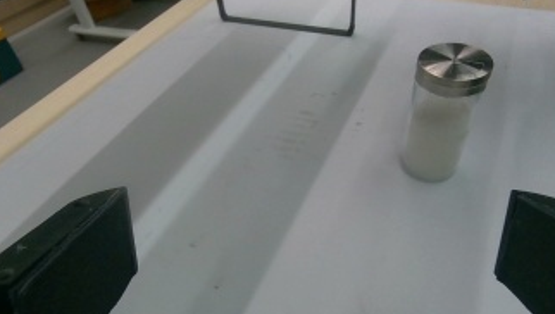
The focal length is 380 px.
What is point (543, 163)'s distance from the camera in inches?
10.62

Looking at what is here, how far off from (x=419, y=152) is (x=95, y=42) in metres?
2.005

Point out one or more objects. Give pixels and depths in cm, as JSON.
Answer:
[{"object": "jar", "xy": [443, 113], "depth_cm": 23.2}]

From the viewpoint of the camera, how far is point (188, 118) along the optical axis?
1.135 ft

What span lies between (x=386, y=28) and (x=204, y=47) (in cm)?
21.0

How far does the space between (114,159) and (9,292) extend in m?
0.281

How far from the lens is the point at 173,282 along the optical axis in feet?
0.750

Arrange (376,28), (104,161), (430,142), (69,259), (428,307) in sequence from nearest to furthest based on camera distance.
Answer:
(69,259) → (428,307) → (430,142) → (104,161) → (376,28)

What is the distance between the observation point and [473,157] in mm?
279

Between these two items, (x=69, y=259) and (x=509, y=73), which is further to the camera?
(x=509, y=73)

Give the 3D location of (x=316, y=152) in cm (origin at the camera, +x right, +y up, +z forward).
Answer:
(3.1, 0.3, 29.8)

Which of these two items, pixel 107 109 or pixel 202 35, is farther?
pixel 202 35

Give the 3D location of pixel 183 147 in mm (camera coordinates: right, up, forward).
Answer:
(-79, 8, 317)

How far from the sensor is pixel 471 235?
0.766ft

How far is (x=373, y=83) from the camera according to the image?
0.358 meters

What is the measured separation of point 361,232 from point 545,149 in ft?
0.526

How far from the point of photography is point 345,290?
0.215 meters

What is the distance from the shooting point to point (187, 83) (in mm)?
387
